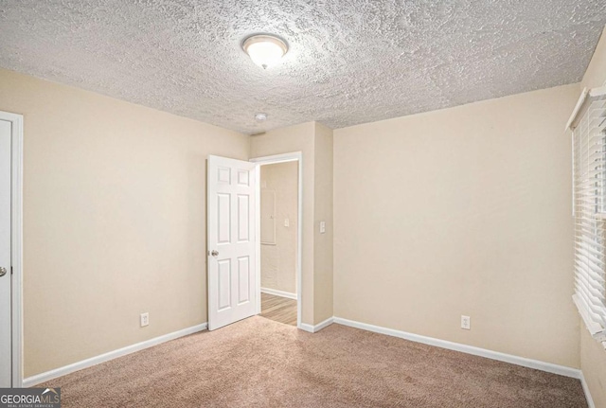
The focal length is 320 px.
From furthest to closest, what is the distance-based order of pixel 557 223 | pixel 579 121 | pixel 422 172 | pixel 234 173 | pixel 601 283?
pixel 234 173, pixel 422 172, pixel 557 223, pixel 579 121, pixel 601 283

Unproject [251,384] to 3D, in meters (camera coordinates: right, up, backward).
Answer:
(-0.41, -1.45, -2.55)

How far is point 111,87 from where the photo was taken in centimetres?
272

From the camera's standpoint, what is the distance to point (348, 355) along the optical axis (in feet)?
10.1

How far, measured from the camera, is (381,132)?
3688 mm

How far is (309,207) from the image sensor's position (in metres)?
3.76

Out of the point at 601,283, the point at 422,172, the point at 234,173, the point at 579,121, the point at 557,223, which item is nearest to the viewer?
the point at 601,283

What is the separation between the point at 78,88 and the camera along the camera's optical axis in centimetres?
275

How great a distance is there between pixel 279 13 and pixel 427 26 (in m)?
0.85

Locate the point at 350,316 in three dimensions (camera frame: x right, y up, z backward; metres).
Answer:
(0.59, -1.38, -3.90)

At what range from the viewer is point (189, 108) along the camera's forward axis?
327 centimetres

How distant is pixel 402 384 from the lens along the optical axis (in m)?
2.55

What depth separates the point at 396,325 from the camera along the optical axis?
3551mm

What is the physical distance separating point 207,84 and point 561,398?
3.64 meters

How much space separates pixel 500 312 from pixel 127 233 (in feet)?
11.9

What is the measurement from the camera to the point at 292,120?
12.2 feet

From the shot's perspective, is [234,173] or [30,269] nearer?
[30,269]

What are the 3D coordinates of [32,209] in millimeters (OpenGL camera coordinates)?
(-2130, -45, -2504)

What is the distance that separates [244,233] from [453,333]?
264 centimetres

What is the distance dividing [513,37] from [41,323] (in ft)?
12.9

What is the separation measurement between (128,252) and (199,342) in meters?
1.20

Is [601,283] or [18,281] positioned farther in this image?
[18,281]

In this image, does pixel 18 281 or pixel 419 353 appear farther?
pixel 419 353
